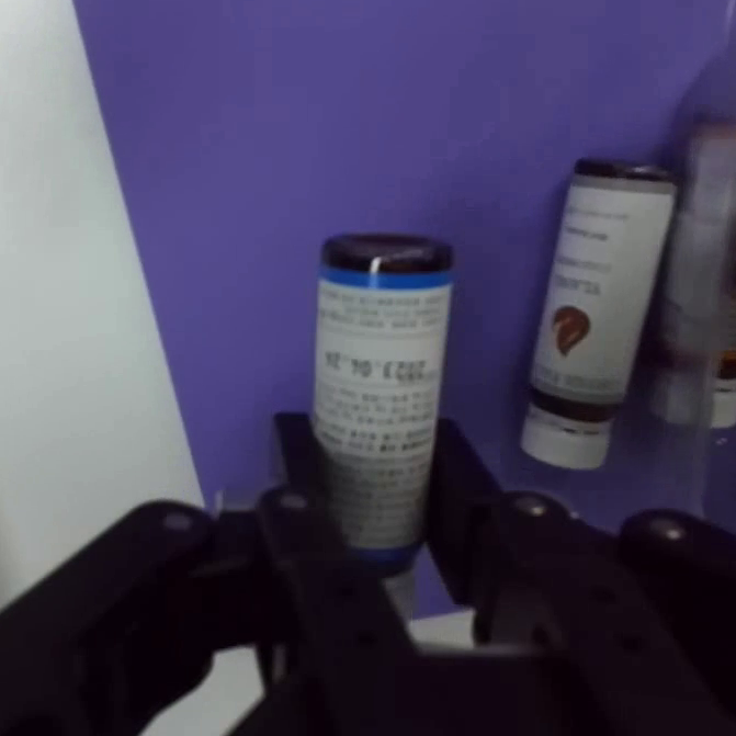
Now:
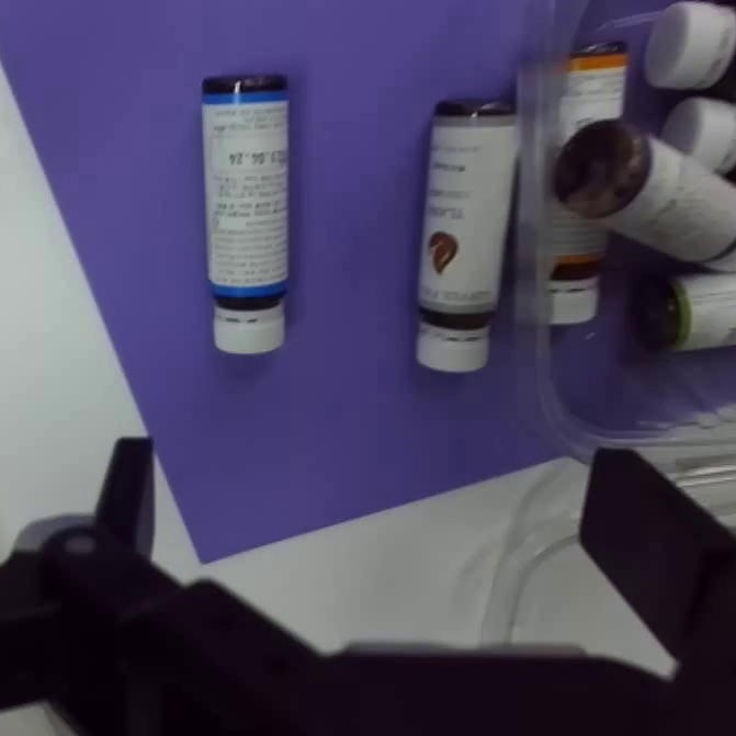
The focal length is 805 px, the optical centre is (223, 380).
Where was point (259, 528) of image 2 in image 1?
hidden
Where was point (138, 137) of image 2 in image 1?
[234, 165]
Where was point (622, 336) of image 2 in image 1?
out of view
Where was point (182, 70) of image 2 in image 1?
[293, 96]
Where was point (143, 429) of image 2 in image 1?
[195, 490]
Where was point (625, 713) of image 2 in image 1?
on the gripper
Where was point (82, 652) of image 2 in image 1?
on the gripper
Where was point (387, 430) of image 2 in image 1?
hidden
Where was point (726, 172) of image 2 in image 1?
out of view
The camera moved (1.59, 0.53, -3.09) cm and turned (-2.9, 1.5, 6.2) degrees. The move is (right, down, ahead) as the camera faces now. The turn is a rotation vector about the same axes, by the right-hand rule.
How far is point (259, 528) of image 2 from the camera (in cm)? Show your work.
In image 1: hidden, so can't triangulate
Depth: about 29.4 cm
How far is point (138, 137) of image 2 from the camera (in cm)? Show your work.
In image 1: (234, 165)
Lens distortion: small
Corrected for the turn = (234, 165) rotated by (2.9, -1.5, -6.2) degrees = (187, 122)
Shift in x = 187 - 138 = 49 px
Pixels from centre = 187 - 223 = -36 px
Depth = (focal length * move right - pixels from centre * move ahead) / shift = (805 * 1.59 - (-36) * (-3.09)) / 49 = (1279.95 - 111.24) / 49 = 1168.71 / 49 = 23.9 cm
